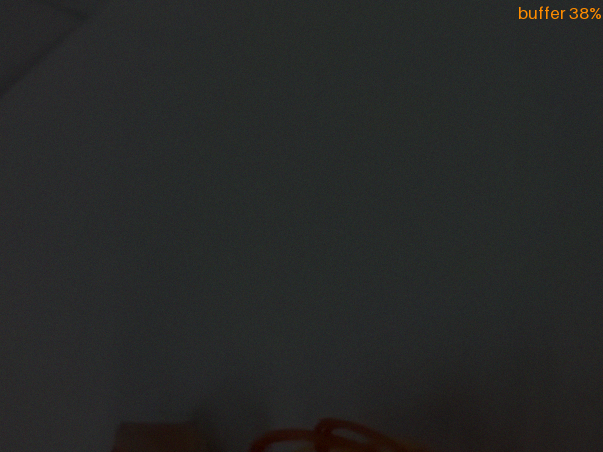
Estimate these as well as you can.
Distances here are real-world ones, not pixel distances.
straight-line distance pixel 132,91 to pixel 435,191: 0.251 metres
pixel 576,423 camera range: 0.252 metres
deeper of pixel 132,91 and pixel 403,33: pixel 132,91
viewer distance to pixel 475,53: 0.308 metres
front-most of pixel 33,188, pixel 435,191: pixel 435,191
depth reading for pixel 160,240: 0.457 metres
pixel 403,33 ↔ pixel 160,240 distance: 0.169 metres
